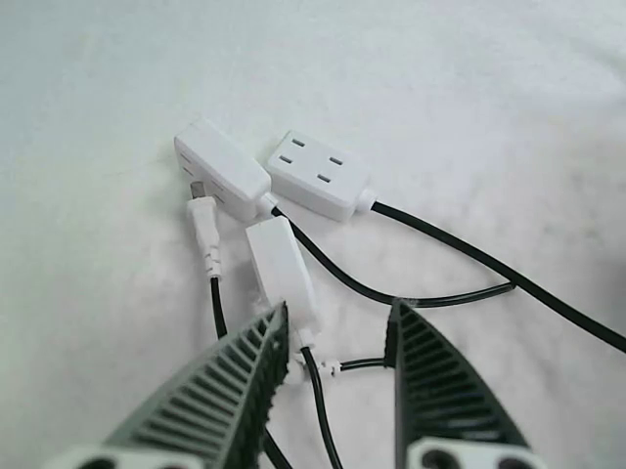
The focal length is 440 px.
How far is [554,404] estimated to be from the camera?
6.56 inches

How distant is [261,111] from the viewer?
22.8 centimetres

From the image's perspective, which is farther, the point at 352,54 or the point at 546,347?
the point at 352,54

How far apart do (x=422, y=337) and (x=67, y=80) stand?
0.23 metres

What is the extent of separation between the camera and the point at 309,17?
255mm

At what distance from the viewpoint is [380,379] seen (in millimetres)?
171

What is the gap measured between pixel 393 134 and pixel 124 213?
134 millimetres

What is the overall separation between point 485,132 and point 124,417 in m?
0.20

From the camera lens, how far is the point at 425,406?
0.09 meters

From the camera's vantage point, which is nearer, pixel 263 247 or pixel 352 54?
pixel 263 247

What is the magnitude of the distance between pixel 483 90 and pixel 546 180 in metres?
0.06

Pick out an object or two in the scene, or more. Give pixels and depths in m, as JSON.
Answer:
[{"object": "small white plug", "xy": [204, 235], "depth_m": 0.182}, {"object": "white outlet block", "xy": [283, 266], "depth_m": 0.161}]

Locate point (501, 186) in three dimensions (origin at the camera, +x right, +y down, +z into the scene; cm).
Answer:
(9.1, -2.0, 20.5)

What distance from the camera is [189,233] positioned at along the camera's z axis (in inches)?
7.90

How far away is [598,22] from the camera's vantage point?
24.5cm

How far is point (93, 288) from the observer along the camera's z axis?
192 millimetres

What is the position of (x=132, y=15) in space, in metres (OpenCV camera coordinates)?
(-0.099, -0.124, 0.259)
